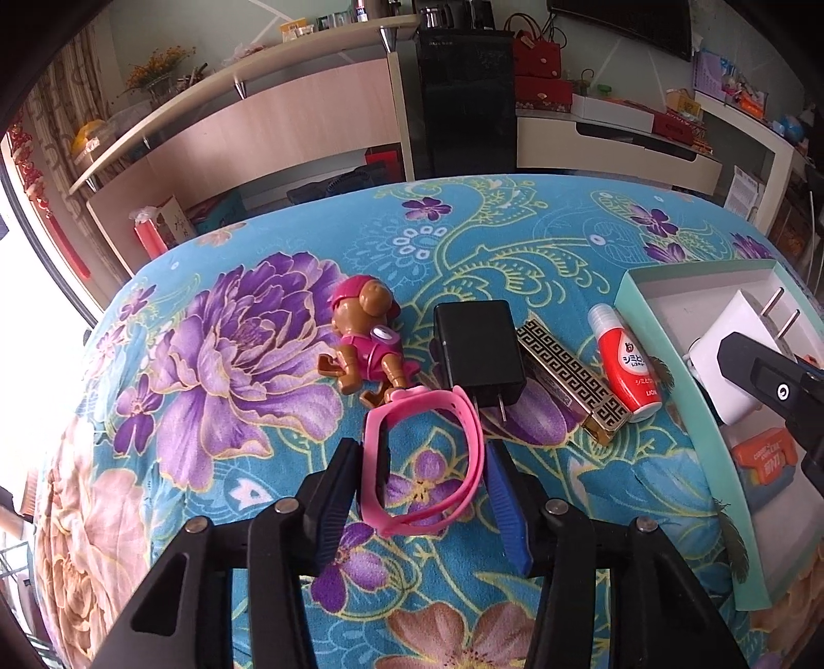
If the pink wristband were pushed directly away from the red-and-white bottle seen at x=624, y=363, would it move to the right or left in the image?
left

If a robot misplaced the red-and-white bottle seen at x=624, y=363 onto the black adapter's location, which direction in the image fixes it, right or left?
right

